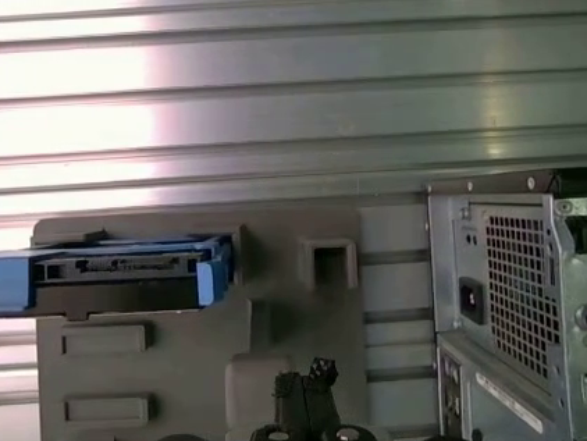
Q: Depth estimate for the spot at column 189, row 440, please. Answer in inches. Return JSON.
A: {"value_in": 4.4}
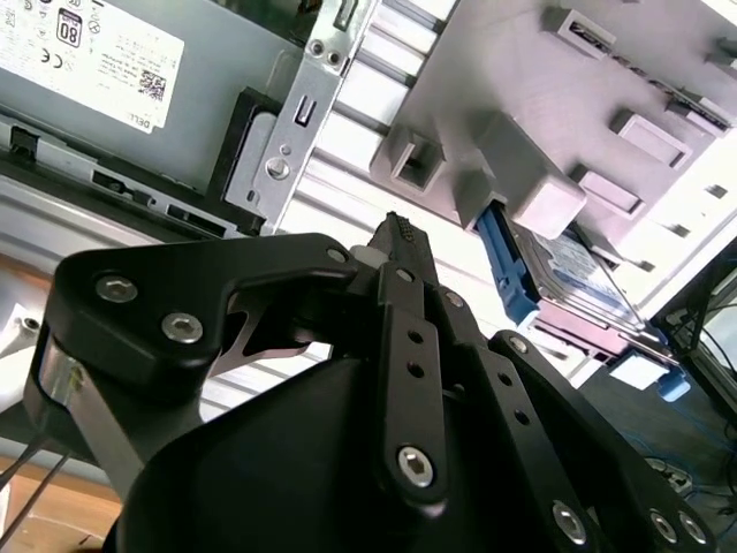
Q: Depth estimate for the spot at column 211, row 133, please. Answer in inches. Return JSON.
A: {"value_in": 7.6}
